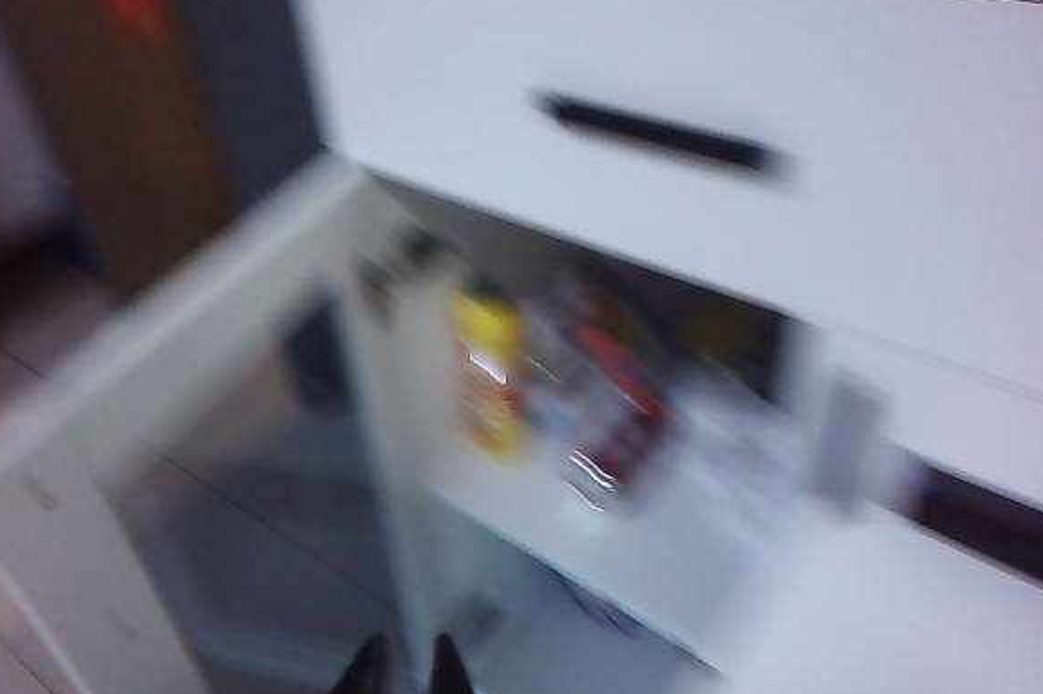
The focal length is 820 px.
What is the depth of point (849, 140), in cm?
41.4
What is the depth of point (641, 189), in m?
0.512
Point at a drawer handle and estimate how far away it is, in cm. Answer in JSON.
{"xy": [664, 134], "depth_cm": 46.7}
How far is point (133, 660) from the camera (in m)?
0.590
